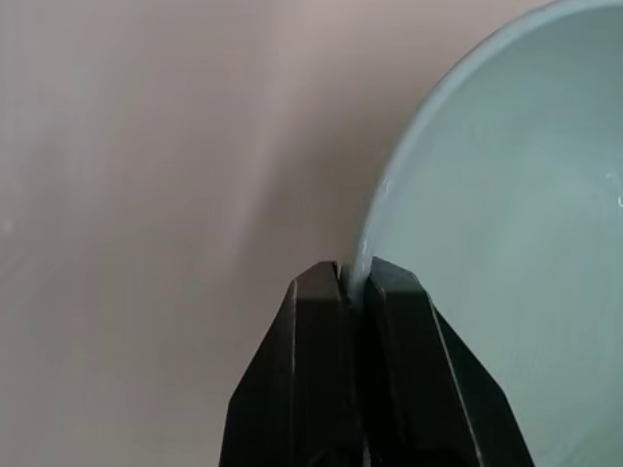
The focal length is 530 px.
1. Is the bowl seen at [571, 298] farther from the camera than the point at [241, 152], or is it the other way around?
The point at [241, 152].
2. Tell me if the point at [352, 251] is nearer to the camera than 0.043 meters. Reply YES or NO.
NO.
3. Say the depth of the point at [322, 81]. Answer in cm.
Roughly 17.4 centimeters.
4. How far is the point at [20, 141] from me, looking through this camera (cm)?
Roughly 16.5 centimeters.
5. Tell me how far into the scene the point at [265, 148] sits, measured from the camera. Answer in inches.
Roughly 6.7 inches.
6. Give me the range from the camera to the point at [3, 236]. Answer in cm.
Roughly 16.1 centimeters.
